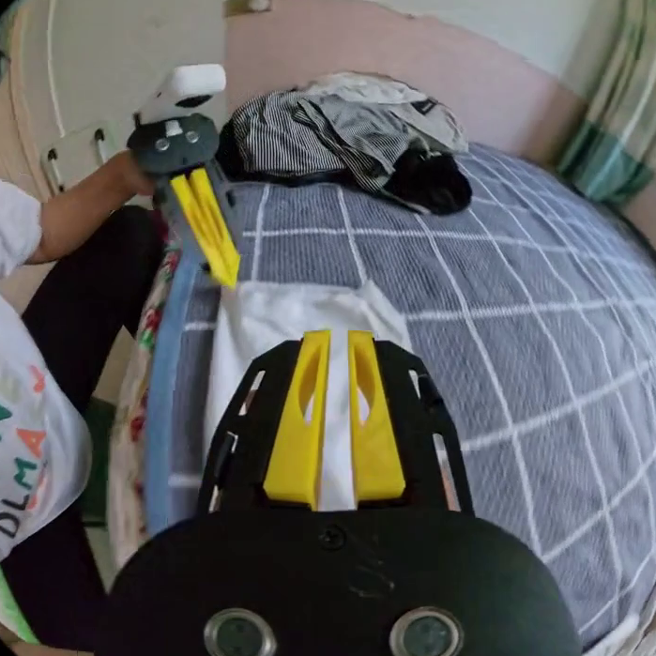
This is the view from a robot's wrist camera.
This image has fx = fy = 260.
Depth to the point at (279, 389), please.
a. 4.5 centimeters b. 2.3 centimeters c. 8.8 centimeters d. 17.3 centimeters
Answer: c
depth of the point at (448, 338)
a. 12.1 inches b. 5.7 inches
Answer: a
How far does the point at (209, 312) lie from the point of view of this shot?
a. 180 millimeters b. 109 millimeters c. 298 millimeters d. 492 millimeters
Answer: c
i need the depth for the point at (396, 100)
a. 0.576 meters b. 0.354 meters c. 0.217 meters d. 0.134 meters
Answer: a
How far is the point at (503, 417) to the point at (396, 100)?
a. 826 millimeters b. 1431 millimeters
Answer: a
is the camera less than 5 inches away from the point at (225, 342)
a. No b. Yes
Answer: a
